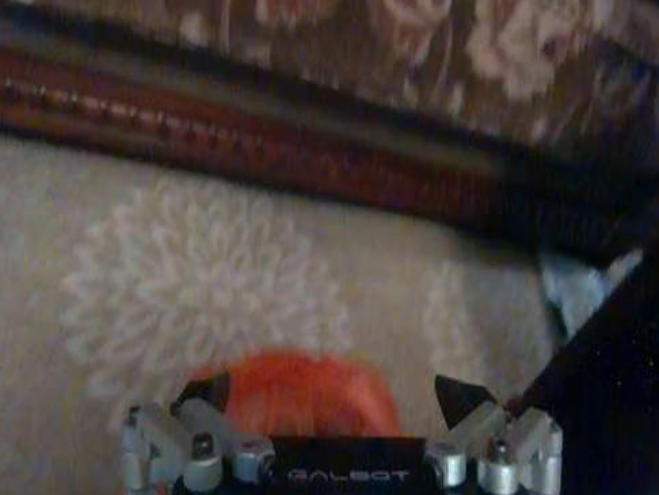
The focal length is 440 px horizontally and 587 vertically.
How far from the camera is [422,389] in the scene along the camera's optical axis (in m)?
0.765

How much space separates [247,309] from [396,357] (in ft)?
0.886

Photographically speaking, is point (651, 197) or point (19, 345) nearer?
point (19, 345)

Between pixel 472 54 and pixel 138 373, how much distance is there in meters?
0.585

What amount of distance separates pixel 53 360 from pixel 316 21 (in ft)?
1.536

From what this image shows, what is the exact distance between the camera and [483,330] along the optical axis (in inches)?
36.28

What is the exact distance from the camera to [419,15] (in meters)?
0.614

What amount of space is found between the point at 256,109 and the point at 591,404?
0.596 metres

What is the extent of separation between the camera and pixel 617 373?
0.600 m

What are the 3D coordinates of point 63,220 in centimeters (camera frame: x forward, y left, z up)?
(66.3, 41.1, 3.2)

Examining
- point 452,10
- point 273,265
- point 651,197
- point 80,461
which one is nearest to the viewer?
point 80,461

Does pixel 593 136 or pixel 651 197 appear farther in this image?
pixel 651 197

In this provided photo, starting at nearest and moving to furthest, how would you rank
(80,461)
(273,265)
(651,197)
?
(80,461) → (273,265) → (651,197)

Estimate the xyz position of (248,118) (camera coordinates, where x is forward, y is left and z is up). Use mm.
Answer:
(726, 134, 160)

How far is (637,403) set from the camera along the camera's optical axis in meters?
0.575

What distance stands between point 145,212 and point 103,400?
0.899 feet

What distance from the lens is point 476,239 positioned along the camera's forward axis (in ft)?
3.629

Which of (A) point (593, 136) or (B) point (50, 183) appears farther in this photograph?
(A) point (593, 136)

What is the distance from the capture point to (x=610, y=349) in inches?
24.03

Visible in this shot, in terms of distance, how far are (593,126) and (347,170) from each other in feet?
1.463

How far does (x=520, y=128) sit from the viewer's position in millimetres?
753

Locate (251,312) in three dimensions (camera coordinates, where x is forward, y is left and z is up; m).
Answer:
(0.712, 0.127, -0.078)

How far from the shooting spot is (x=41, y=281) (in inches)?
23.40
